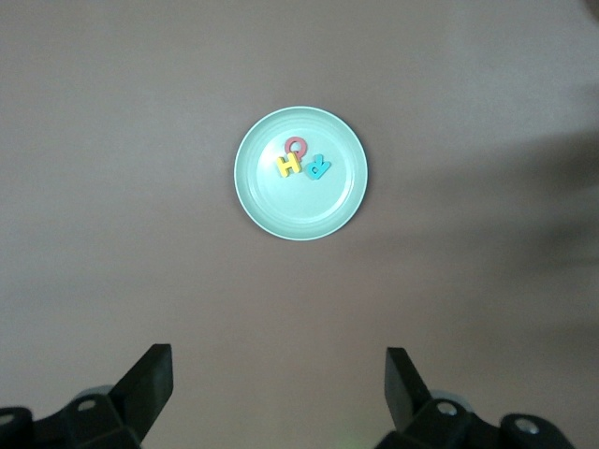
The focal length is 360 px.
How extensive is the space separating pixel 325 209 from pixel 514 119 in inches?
12.29

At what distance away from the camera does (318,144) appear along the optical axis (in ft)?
1.809

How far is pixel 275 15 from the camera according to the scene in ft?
1.722

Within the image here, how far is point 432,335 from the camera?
0.609 meters

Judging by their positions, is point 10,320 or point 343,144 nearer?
point 343,144

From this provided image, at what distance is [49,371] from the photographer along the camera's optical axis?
2.150 feet

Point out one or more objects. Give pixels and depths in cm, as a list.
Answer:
- pale green plate [254,201]: 56.6 cm

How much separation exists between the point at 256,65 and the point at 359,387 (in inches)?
21.91

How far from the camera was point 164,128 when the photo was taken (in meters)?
0.563

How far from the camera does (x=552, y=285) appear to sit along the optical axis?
0.584 metres

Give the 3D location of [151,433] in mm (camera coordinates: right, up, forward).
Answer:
(-282, -383, 670)

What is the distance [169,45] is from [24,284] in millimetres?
476

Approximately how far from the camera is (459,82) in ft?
1.742

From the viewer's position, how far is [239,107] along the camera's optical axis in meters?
0.552

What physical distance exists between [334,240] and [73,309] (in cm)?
47.0

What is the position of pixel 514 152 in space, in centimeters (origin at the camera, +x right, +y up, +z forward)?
(32.2, 11.5, 54.7)

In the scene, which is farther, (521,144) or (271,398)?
(271,398)
